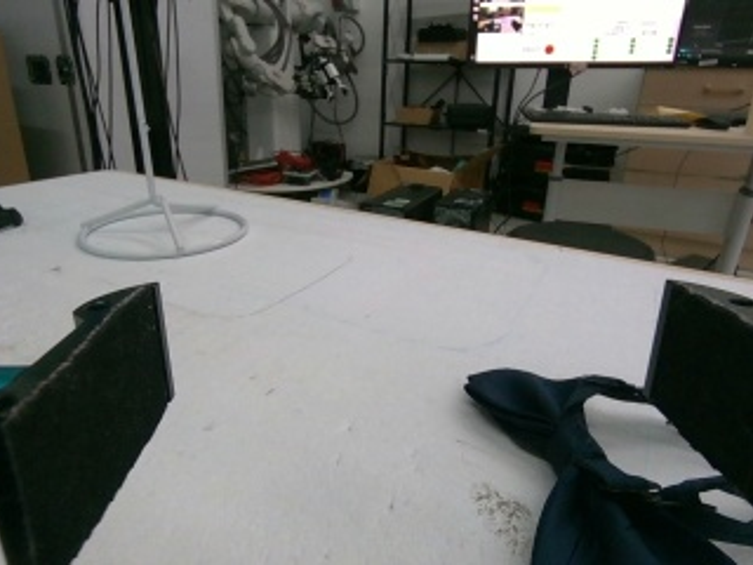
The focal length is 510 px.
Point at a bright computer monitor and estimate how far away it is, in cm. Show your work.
Location: (528, 31)
Edge pixels: (471, 32), (676, 32)
Size in the image = 676 - 471 = 205 px
Actual size ~ 57.2 cm
Distance from the camera = focal length * actual size / size in the image = 510 * 57.2 / 205 = 142.3 cm
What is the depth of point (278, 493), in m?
0.17
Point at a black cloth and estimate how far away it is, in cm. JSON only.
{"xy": [615, 519], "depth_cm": 14.9}
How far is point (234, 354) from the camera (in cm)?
25.7
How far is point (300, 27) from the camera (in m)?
2.75
